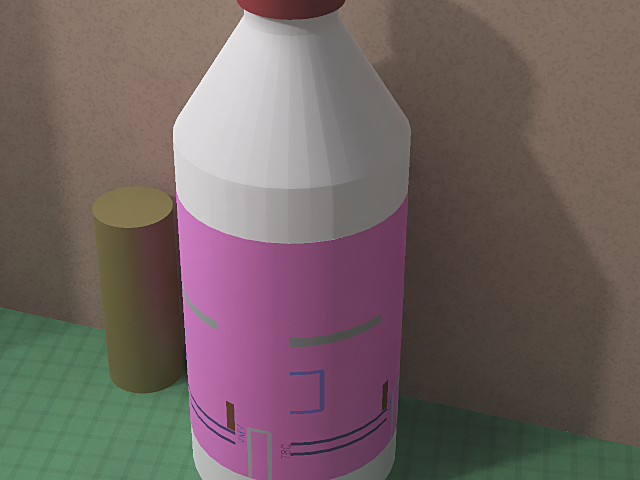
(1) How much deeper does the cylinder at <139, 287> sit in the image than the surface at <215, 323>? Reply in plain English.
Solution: Along the optical axis, the cylinder at <139, 287> is offset behind the surface at <215, 323> by 5.9 cm.
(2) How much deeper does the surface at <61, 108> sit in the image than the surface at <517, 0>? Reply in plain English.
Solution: Along the optical axis, the surface at <61, 108> is offset behind the surface at <517, 0> by 7.5 cm.
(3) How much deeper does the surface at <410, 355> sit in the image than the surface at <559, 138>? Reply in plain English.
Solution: Along the optical axis, the surface at <410, 355> is offset behind the surface at <559, 138> by 6.2 cm.
